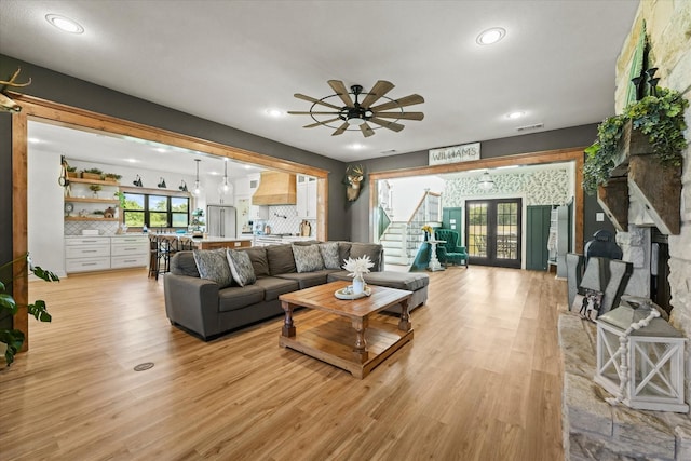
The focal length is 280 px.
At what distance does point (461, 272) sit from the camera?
7242 mm

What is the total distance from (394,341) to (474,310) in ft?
6.07

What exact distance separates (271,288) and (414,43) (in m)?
3.01

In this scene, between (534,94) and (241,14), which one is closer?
(241,14)

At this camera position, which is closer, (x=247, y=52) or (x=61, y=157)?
(x=247, y=52)

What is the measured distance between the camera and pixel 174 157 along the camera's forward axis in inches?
260

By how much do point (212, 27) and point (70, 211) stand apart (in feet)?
24.4

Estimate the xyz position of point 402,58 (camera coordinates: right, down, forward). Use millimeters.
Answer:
(540, -1635, 2715)

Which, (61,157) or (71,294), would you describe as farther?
(61,157)

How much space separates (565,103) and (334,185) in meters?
4.47

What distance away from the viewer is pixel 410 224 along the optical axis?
25.3 ft

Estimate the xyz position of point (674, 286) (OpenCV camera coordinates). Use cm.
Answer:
(177, 30, 153)

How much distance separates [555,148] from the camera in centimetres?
465

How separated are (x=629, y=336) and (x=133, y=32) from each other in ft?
13.0

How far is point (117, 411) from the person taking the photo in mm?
1878

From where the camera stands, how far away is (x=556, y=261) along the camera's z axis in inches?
269

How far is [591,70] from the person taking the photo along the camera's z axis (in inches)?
114

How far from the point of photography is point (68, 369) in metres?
2.41

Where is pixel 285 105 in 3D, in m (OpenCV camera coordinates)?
(-0.80, -1.67, 3.79)

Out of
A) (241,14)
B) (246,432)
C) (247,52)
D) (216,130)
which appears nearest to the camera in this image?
(246,432)

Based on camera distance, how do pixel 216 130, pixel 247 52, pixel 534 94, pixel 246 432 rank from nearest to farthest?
pixel 246 432 < pixel 247 52 < pixel 534 94 < pixel 216 130

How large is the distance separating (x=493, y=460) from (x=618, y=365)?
0.80 m

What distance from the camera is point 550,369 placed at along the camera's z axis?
2416mm
